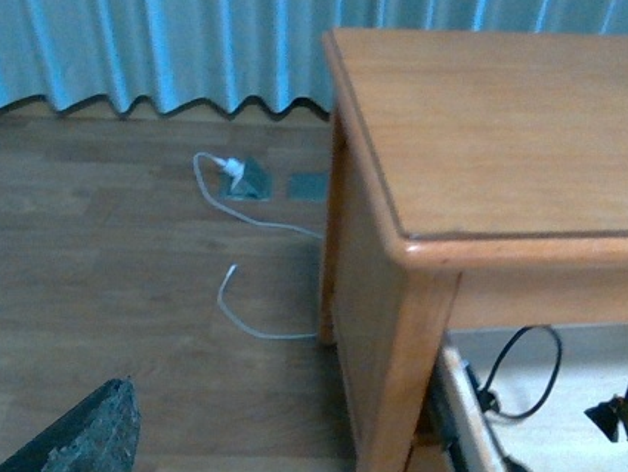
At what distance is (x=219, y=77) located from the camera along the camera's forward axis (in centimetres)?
159.6

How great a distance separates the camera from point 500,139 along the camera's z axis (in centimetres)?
49.3

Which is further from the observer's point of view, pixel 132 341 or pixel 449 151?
pixel 132 341

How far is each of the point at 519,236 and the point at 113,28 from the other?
1372 millimetres

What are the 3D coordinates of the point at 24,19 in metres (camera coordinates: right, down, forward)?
(-0.709, -0.527, 1.481)

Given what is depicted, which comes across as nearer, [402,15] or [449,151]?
[449,151]

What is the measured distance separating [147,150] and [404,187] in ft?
3.964

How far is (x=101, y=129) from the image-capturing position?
159.1cm

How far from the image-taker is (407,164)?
45.0cm

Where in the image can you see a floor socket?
[244, 184]

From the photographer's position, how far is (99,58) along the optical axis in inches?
61.01

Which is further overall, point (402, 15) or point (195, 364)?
point (402, 15)

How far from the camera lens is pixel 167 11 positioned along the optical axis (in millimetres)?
1489

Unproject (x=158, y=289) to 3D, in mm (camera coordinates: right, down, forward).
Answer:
(-287, 99, 1088)

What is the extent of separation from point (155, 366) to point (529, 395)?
0.612 m

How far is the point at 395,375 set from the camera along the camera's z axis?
18.24 inches

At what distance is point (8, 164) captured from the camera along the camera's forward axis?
4.674 ft

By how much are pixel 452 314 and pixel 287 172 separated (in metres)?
1.067
